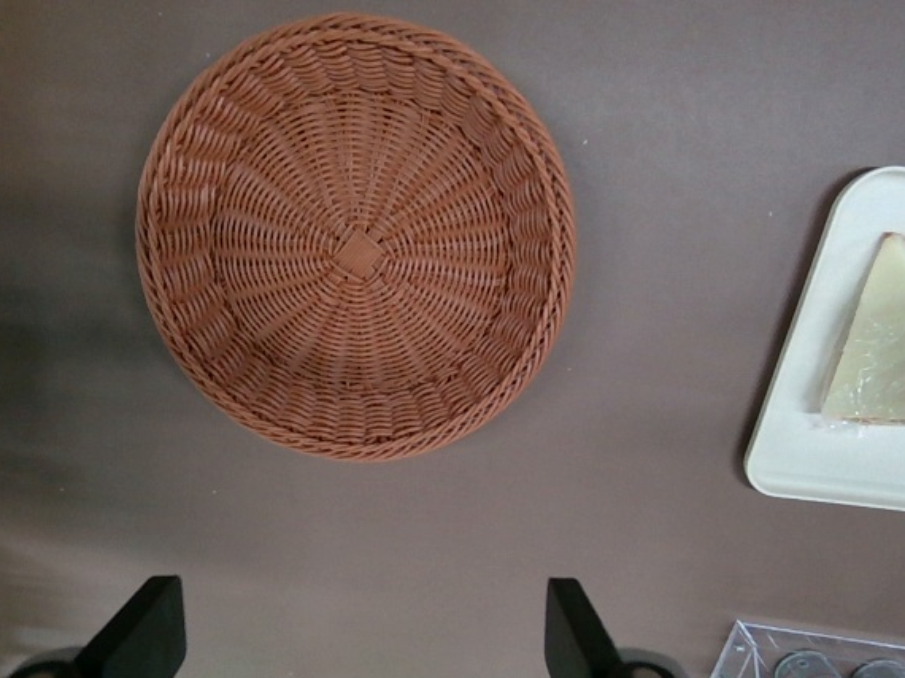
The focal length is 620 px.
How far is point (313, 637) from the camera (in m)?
0.595
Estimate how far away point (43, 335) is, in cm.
49.0
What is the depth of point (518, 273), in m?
0.443
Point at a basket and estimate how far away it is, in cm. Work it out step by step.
Pixel: (356, 210)
Edges: (137, 237), (573, 237)
Size in pixels = 573 - 137 = 436 px
Actual size ≈ 29.0 cm
Depth = focal length × actual size / size in pixels = 620 × 29.0 / 436 = 41.2 cm
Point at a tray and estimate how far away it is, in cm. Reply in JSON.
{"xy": [808, 459], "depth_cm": 51.3}
